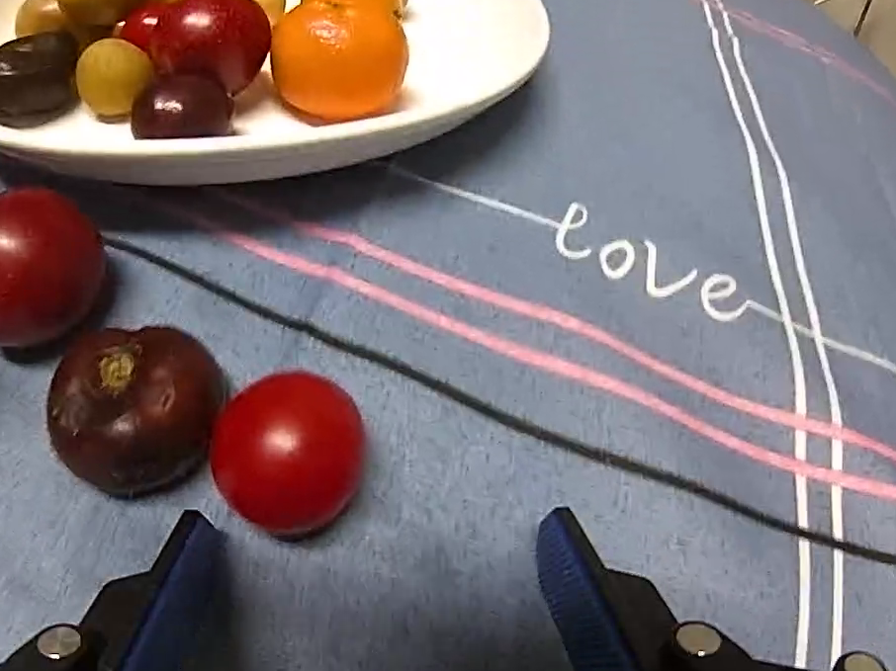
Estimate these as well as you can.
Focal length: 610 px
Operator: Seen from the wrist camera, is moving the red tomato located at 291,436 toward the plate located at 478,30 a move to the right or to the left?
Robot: right
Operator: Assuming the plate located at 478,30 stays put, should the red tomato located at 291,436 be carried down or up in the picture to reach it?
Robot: up
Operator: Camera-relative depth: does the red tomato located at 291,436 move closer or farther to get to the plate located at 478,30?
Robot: farther
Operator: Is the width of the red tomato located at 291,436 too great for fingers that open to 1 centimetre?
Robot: yes
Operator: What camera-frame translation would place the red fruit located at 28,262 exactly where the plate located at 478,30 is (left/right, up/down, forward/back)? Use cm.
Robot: 12.3 to the right; 11.8 up; 10.5 forward
